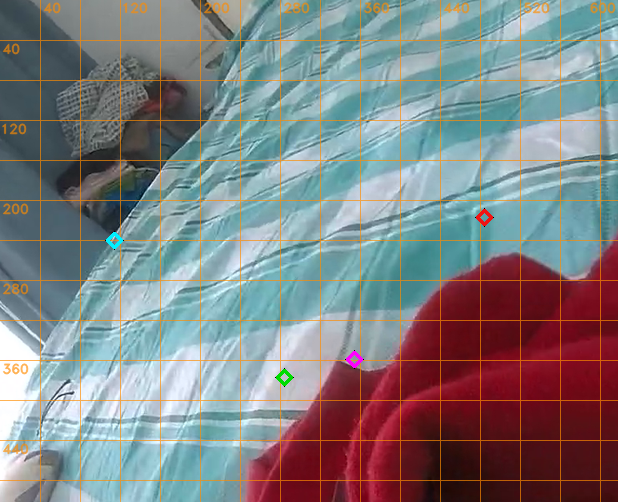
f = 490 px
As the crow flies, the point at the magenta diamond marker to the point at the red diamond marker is 0.126 m.
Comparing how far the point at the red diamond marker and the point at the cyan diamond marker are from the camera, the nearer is the point at the red diamond marker.
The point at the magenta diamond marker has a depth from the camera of 0.306 m.
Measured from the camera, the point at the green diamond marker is 0.340 m away.
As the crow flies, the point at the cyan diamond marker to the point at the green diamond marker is 1.020 m.
